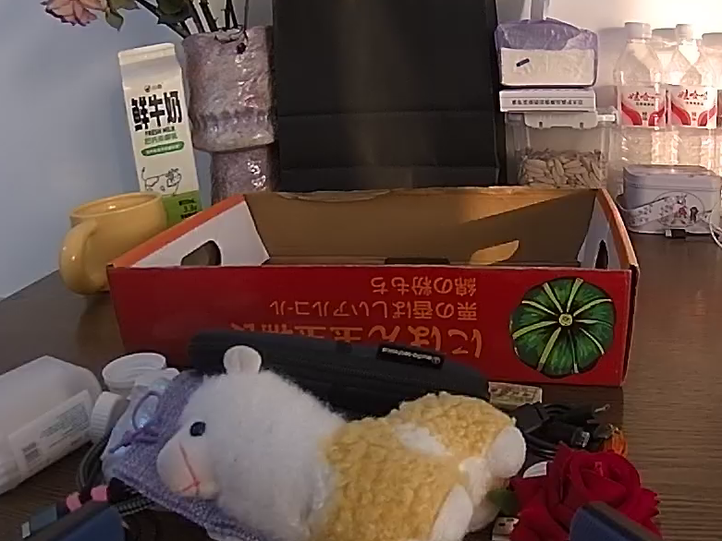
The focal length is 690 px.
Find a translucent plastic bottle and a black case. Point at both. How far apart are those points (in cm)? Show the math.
Translucent plastic bottle: at (15, 419), depth ≈ 32.6 cm
Black case: at (348, 368), depth ≈ 31.8 cm
Gap in the image plane ≈ 17.5 cm
Depth gap = 32.6 - 31.8 = 0.8 cm
Distance = sqrt(gap in the image plane^2 + depth gap^2) = sqrt(17.5^2 + 0.8^2) = 17.5 cm
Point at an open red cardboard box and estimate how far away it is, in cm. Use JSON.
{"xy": [375, 318], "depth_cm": 39.5}
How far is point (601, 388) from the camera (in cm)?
37.7
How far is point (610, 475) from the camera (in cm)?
24.8
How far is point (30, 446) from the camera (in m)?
0.326
